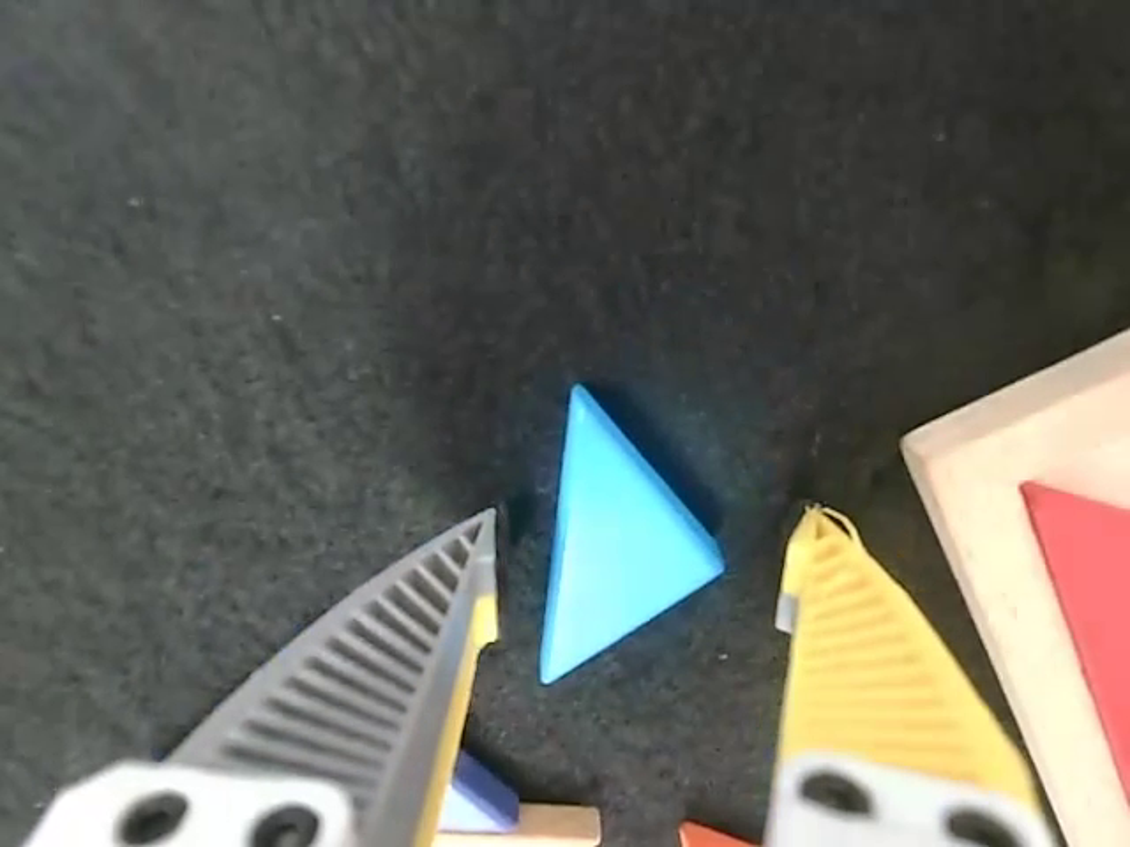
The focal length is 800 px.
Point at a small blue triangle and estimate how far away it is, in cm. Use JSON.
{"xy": [618, 539], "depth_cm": 11.1}
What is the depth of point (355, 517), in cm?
11.6
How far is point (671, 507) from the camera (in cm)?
11.1
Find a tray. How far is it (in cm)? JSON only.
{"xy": [998, 473], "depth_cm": 10.8}
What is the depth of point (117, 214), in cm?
10.0
